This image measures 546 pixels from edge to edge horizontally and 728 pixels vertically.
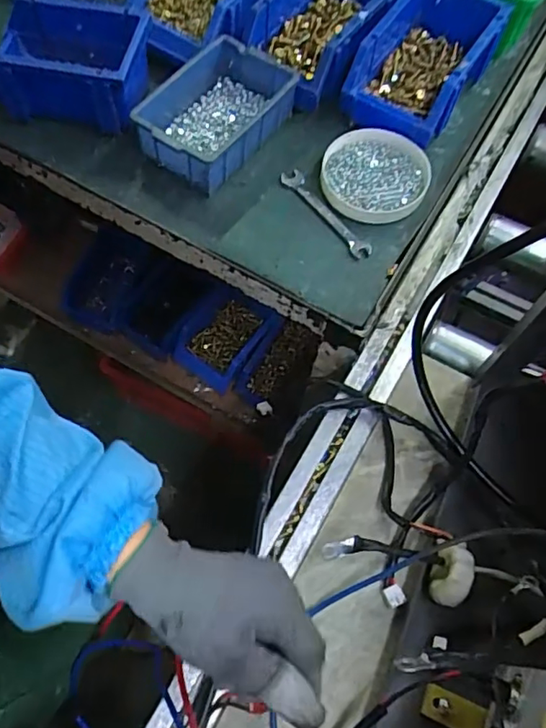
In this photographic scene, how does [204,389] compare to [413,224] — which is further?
[204,389]

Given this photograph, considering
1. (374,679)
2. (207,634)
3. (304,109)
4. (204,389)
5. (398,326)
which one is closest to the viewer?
(207,634)

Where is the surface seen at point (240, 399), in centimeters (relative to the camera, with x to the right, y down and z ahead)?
(-5.2, 5.6, 90.3)

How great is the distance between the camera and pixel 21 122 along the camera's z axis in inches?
23.03

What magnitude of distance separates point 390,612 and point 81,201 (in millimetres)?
478

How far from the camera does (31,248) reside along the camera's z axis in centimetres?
100.0

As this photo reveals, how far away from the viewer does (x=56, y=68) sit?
528 mm

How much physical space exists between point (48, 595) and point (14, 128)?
495mm

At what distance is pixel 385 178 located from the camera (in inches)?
23.16

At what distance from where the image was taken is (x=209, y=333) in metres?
0.927

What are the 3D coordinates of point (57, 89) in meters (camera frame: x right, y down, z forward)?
(-0.214, -0.272, 0.553)

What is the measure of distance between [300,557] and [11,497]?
228 millimetres

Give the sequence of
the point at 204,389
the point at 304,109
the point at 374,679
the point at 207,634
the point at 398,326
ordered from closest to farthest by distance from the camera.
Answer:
the point at 207,634 → the point at 374,679 → the point at 398,326 → the point at 304,109 → the point at 204,389

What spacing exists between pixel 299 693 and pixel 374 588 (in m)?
0.129

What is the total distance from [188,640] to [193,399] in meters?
0.620

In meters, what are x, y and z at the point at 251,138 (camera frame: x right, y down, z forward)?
(-0.023, -0.227, 0.573)

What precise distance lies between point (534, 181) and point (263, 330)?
1.412ft

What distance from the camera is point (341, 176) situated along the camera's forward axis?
58.1 cm

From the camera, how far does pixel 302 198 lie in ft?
1.905

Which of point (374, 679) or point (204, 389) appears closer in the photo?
point (374, 679)

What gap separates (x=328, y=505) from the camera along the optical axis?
1.513 ft

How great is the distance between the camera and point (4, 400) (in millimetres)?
315

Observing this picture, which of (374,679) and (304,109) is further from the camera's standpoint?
(304,109)
